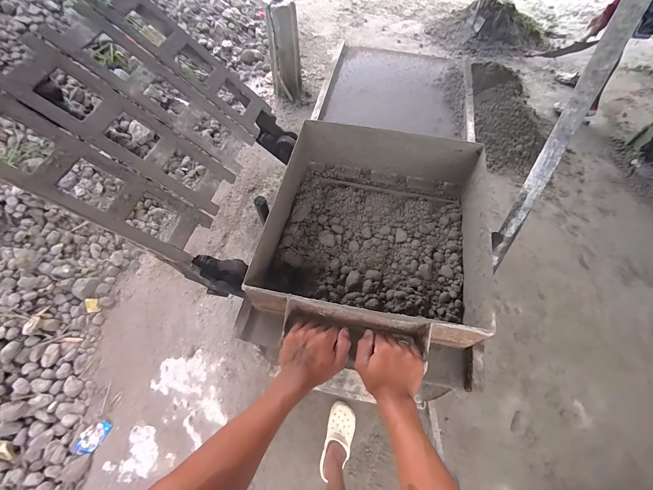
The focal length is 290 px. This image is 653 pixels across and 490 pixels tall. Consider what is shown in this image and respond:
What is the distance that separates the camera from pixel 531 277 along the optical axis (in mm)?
1594

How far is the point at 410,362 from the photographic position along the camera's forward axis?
484 millimetres

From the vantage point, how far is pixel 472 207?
70.9cm

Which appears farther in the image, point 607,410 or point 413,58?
point 607,410

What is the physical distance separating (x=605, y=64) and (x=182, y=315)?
172.8 centimetres

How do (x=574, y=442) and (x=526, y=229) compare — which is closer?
(x=574, y=442)

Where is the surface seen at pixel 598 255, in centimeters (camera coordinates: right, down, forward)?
(158.0, 6.0, 170.6)

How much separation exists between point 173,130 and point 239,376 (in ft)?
3.644

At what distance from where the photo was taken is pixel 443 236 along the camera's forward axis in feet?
2.431

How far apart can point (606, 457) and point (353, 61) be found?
2.065 metres

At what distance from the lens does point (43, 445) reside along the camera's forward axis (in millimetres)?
1251

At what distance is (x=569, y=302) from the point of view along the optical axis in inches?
62.06

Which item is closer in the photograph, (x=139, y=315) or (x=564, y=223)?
(x=139, y=315)

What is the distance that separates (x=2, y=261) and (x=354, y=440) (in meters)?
1.971

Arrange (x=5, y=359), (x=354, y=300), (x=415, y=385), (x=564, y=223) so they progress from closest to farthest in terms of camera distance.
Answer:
(x=415, y=385), (x=354, y=300), (x=5, y=359), (x=564, y=223)

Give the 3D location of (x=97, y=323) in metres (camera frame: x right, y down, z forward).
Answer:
(-1.208, 0.415, 1.548)

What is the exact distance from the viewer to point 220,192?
188.4 cm

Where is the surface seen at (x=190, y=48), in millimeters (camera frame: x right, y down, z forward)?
(-326, -471, 703)

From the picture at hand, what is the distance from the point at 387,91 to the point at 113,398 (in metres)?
1.792

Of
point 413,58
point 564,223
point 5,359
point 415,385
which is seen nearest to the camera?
point 415,385

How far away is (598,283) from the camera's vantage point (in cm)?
159.2

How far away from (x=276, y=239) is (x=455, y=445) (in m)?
1.245

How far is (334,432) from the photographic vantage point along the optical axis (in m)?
1.183
